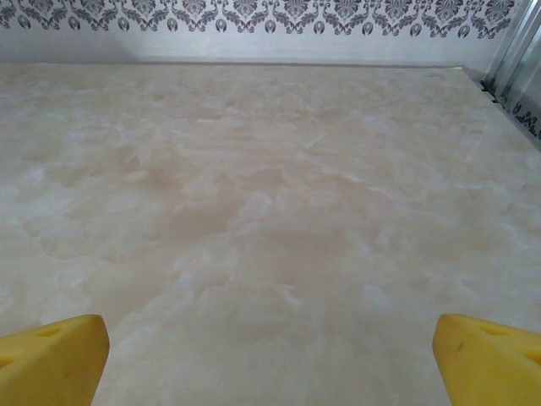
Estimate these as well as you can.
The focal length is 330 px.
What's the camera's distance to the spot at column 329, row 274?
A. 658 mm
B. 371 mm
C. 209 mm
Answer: C.
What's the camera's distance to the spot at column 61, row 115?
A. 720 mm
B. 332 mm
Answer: B.
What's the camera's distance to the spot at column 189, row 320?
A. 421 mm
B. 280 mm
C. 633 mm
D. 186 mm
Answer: D.
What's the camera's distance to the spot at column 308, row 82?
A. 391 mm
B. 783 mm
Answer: A.
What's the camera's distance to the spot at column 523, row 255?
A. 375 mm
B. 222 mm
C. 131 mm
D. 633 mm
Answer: B.
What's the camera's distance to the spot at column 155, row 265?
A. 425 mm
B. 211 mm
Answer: B.
